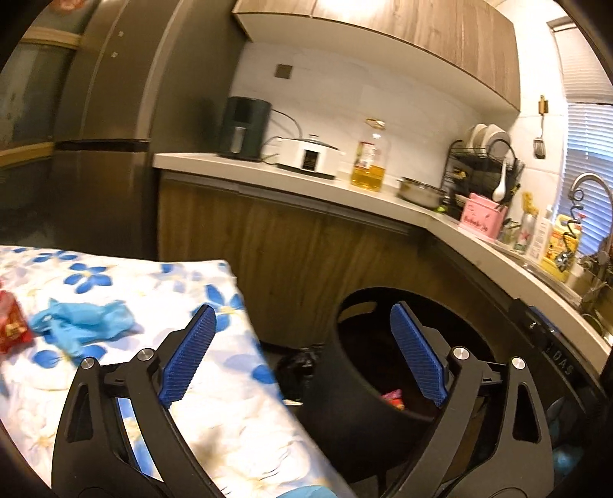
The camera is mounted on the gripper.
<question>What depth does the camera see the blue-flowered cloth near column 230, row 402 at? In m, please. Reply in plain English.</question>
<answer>About 0.180 m from the camera.</answer>
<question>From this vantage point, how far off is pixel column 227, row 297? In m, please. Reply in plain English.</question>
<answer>It's 0.347 m away.</answer>
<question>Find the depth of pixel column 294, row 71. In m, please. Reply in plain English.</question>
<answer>Roughly 1.038 m.</answer>
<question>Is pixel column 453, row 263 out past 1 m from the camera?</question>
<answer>no</answer>
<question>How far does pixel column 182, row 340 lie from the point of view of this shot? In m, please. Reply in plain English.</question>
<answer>The camera is 0.076 m from pixel column 182, row 340.</answer>
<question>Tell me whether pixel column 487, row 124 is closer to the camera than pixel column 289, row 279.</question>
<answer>no</answer>
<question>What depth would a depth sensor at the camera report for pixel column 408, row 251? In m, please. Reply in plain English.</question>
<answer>The depth is 0.767 m.</answer>
